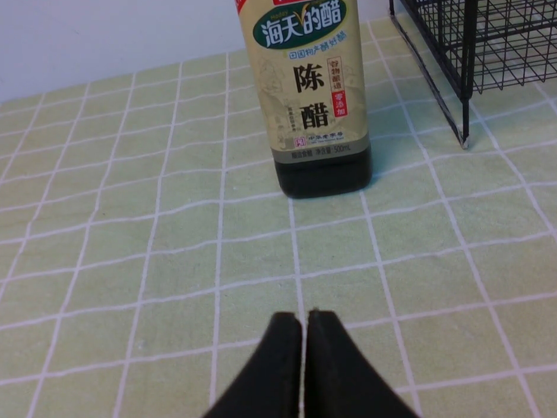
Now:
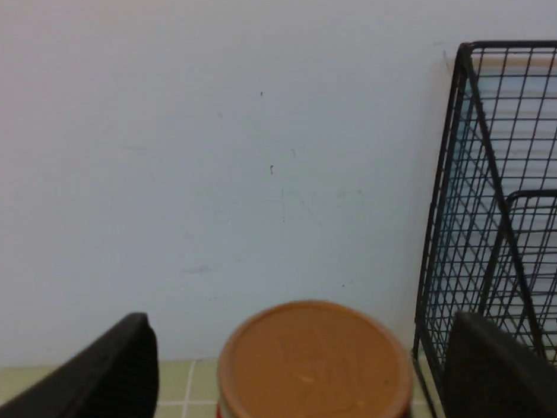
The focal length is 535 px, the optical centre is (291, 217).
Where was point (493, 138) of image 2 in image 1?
out of view
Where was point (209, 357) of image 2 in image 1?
[238, 51]
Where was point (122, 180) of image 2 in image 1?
out of view
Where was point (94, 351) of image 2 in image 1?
on the gripper
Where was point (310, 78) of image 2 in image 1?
out of view
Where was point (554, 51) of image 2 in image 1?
out of view
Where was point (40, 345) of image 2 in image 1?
[116, 61]
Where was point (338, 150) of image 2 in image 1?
out of view
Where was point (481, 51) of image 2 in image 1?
out of view
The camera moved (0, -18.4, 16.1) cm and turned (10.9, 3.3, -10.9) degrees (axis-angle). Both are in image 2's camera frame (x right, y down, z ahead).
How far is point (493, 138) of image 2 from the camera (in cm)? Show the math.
Match in image 1: out of view, so can't triangulate
Depth by eye ≈ 33.3 cm
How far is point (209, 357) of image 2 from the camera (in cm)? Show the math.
Match in image 1: (238, 51)
Lens distortion: small
Corrected for the turn = (238, 51) rotated by (-10.9, -3.3, 10.9) degrees = (231, 147)
Disparity in y = 147 - 357 = -210 px
Pixels from centre = 147 - 217 = -70 px
Depth = (focal length × move down - pixels from centre × move ahead) / disparity = (535 × (-18.4) - (-70) × 16.1) / (-210) = (-9844 - (-1127)) / (-210) = -8717 / (-210) = 41.5 cm
